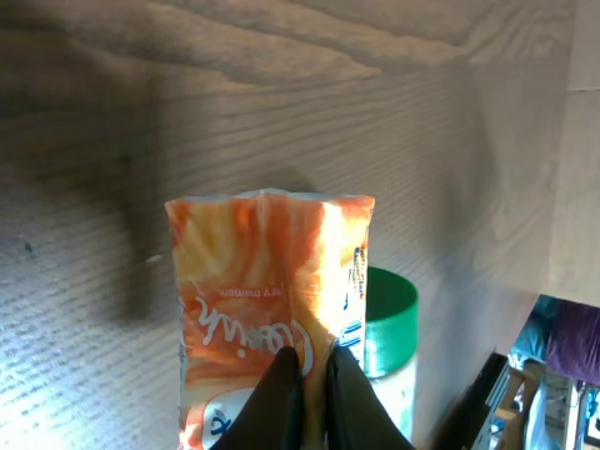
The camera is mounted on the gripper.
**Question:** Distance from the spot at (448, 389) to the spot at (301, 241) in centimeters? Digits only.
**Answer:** 41.6

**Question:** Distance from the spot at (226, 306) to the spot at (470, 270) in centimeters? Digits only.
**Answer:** 38.1

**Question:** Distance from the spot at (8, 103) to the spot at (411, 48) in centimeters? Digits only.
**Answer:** 22.8

